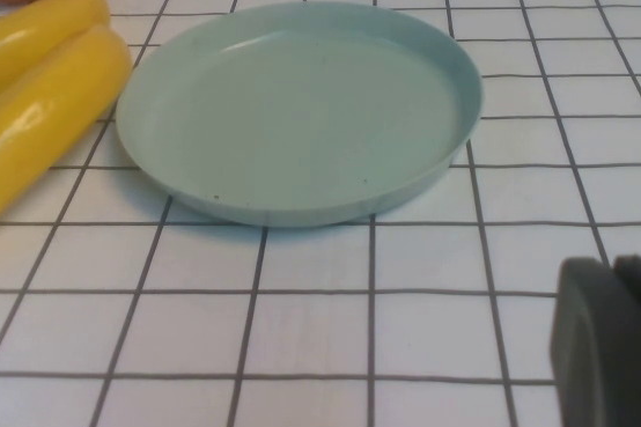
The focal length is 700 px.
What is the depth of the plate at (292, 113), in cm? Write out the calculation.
Actual span: about 18.8 cm
Edges: (117, 114), (479, 114)
Span in the image = 479 - 117 = 362 px
Distance from the camera = focal length * actual span / span in the image = 700 * 18.8 / 362 = 36.4 cm
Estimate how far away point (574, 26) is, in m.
0.458
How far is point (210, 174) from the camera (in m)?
0.354
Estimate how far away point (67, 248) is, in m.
0.326
